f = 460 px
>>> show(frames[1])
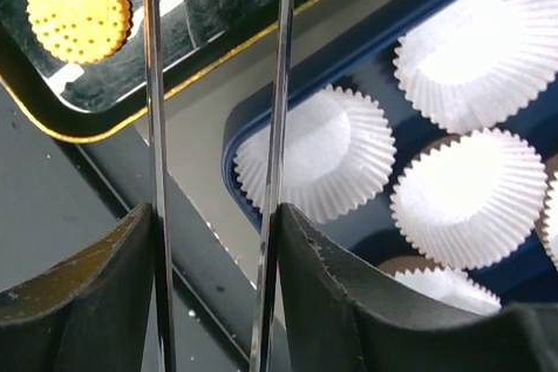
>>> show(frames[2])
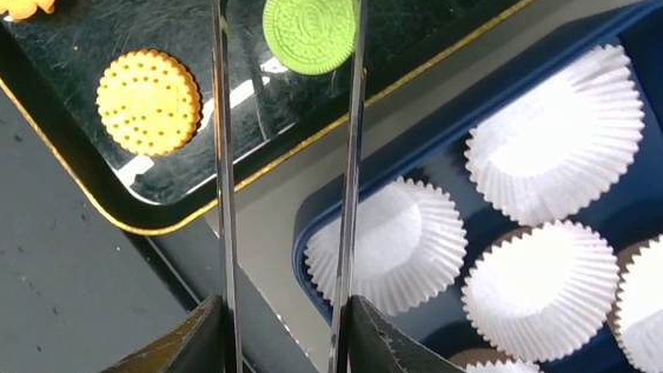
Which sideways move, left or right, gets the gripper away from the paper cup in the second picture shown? left
